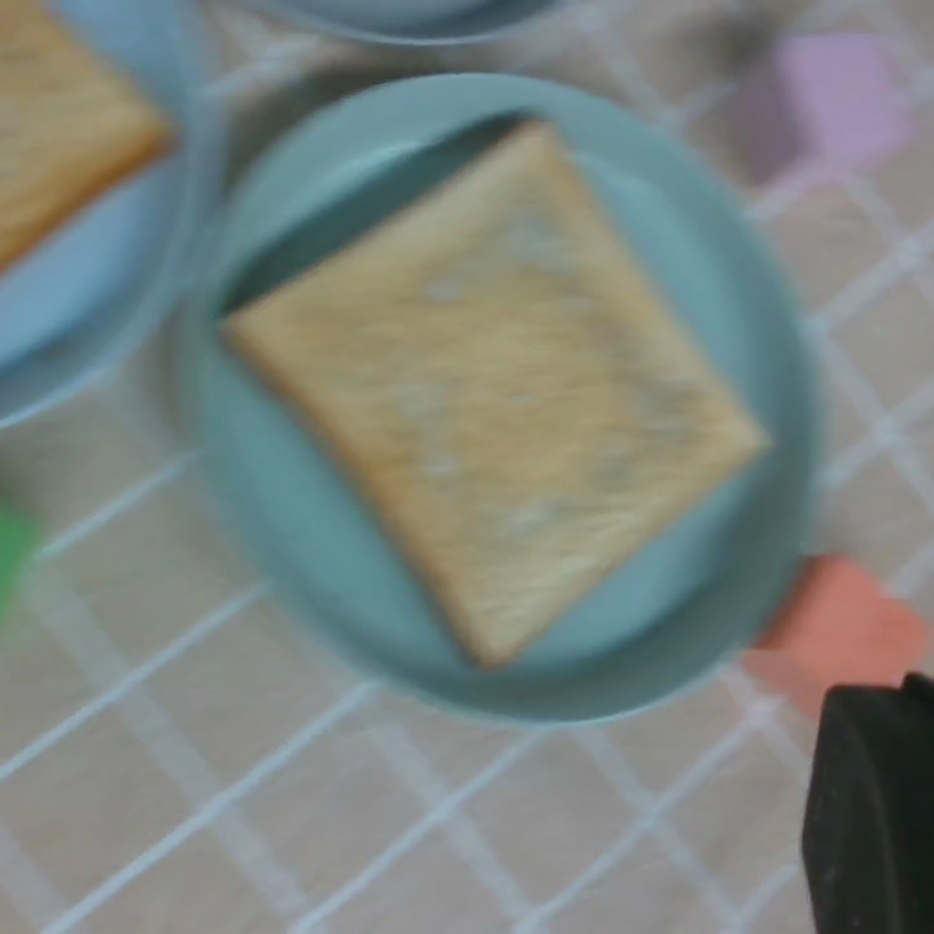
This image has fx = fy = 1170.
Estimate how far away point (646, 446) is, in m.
0.33
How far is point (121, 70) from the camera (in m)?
0.33
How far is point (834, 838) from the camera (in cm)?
10.7
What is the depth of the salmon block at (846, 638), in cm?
34.3
